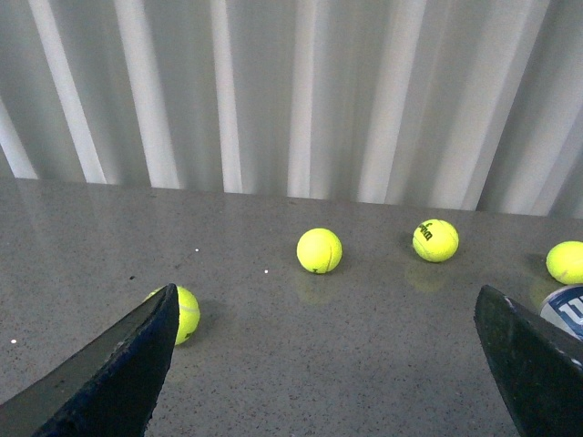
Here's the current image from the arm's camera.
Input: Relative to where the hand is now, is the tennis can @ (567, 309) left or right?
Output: Right.
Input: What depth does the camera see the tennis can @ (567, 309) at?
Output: 38.0cm.
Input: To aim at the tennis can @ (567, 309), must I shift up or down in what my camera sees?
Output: Down.
